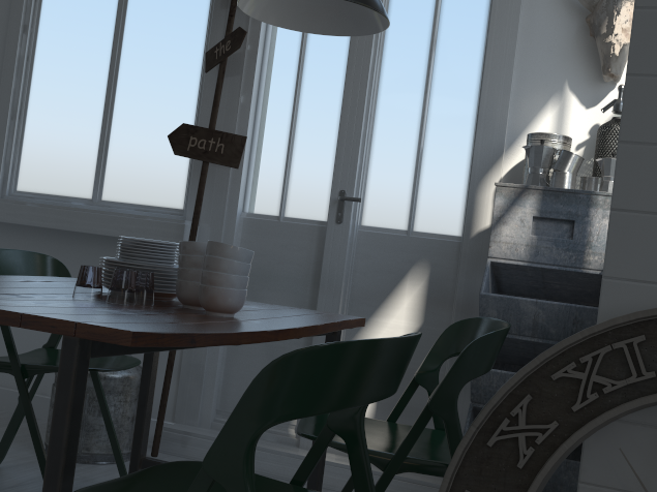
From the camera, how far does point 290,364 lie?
1.61 metres

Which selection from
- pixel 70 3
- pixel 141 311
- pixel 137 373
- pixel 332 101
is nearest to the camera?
pixel 141 311

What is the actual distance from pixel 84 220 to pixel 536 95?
8.28ft

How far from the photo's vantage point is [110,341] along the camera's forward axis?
1.93 metres

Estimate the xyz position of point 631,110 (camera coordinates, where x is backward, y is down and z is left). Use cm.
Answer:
(-197, -29, -66)

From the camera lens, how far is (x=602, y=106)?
427 cm

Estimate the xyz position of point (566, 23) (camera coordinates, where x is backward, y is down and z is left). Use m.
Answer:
(-4.35, -1.07, -1.14)

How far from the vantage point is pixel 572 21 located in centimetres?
434

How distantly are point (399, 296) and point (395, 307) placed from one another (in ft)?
0.20

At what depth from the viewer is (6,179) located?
18.2 ft

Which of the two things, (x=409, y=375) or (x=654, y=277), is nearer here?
(x=654, y=277)

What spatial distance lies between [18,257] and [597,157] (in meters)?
2.60

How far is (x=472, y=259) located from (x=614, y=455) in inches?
99.5

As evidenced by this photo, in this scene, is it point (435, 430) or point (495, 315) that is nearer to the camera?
point (435, 430)

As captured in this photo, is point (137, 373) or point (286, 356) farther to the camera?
point (137, 373)

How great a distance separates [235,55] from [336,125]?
698 millimetres

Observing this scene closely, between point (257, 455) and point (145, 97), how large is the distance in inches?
83.5

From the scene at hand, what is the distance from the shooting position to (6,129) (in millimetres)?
5531

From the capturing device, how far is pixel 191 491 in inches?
65.9

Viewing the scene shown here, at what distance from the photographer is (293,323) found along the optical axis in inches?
109

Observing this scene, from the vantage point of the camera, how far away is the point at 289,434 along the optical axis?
4.80 metres

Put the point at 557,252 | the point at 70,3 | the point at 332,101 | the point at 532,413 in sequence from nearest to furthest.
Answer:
the point at 532,413 < the point at 557,252 < the point at 332,101 < the point at 70,3

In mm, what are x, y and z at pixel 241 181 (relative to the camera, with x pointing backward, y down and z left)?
(-4950, -349, 467)
